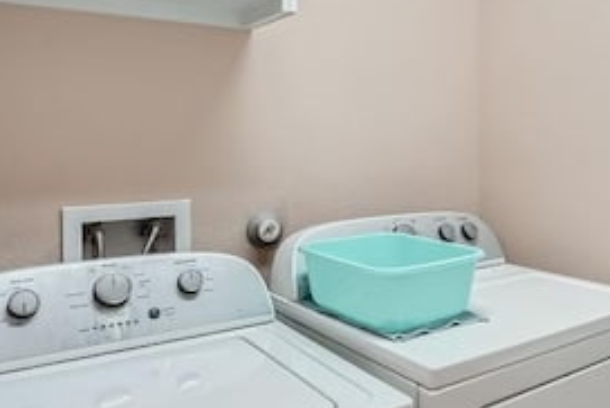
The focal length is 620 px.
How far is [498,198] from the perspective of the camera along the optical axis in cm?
213

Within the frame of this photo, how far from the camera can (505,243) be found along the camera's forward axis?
6.91ft

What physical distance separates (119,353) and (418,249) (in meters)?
0.77

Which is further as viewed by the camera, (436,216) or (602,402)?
(436,216)

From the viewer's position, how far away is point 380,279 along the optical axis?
4.32 ft

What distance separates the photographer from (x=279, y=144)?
1848 millimetres

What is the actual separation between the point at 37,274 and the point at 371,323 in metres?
0.71

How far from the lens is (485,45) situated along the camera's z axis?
7.01 feet

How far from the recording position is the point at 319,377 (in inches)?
49.0

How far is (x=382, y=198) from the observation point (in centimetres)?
202

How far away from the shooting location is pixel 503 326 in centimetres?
135

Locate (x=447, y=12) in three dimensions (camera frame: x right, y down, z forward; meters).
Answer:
(0.51, -0.68, 2.09)

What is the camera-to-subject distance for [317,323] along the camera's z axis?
1.48 metres

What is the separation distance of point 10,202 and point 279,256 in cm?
64

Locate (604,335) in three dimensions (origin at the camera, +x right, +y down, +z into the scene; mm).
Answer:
(695, 303, 1378)

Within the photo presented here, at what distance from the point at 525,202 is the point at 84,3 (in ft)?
4.68

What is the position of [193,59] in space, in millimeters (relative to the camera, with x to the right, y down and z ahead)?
(-284, -395, 1724)

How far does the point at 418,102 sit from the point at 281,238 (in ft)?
2.16

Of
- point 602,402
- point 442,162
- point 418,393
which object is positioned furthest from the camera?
point 442,162

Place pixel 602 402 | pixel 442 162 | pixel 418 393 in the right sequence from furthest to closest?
pixel 442 162
pixel 602 402
pixel 418 393

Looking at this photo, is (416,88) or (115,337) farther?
(416,88)

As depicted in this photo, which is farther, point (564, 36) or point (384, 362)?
point (564, 36)

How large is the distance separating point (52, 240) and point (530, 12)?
1540 mm
